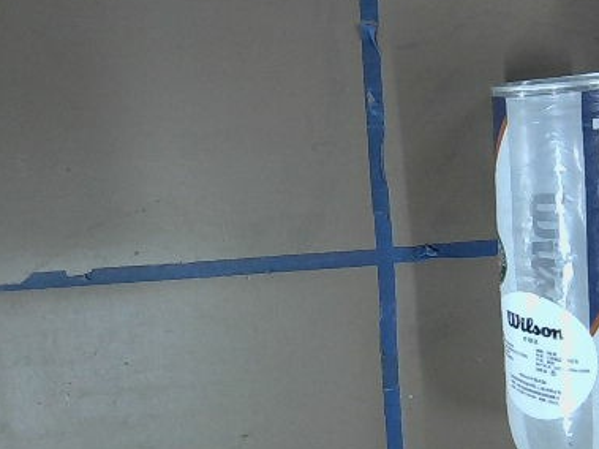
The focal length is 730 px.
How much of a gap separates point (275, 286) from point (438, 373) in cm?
11.3

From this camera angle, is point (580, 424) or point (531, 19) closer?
point (580, 424)

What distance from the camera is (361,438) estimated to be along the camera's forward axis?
45.5 centimetres

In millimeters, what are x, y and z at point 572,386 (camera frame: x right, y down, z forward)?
(140, 83, 367)

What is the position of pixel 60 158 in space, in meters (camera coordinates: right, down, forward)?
(-0.137, -0.038, 0.428)

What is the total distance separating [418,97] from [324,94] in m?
0.053

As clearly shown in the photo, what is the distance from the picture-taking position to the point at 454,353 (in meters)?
0.441

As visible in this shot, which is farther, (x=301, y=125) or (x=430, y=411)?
(x=430, y=411)

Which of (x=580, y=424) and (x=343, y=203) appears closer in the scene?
(x=580, y=424)

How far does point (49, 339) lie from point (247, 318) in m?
0.121

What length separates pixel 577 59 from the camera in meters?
0.403

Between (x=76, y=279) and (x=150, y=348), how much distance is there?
0.200ft

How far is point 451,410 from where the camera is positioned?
0.448 m

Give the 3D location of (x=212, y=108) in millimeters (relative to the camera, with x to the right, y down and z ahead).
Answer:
(-49, -66, 418)

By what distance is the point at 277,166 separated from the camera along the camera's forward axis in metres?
0.423

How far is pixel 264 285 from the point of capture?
17.25 inches

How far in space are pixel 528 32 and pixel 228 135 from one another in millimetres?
178

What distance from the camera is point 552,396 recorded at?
0.373 meters

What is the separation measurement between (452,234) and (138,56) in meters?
0.207

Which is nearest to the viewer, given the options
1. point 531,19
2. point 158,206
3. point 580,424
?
point 580,424

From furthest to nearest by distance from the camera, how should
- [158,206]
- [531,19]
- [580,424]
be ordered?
[158,206], [531,19], [580,424]

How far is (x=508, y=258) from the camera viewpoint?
38.0 cm

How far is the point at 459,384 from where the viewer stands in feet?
1.459
